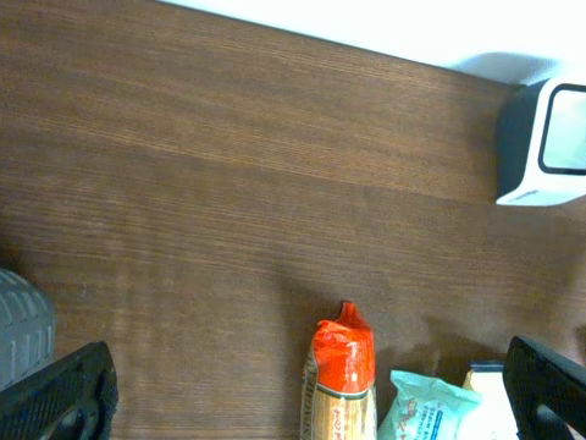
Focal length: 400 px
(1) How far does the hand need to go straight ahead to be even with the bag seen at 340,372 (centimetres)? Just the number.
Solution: 17.2
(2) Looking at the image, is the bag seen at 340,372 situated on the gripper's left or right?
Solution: right
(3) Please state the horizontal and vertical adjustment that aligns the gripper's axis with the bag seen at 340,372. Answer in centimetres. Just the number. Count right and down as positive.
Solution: (2.3, 18.7)
